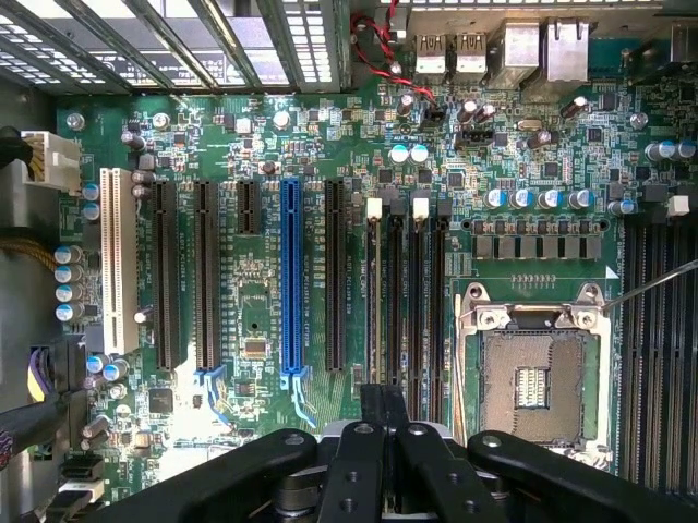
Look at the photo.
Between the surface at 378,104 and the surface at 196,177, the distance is 94 mm.
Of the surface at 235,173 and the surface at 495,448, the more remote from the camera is the surface at 235,173.
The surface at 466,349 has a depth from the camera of 207 mm.
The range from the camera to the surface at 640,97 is 203 mm.
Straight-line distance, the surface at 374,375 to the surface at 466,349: 46 mm.
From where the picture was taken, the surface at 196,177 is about 207 mm away.
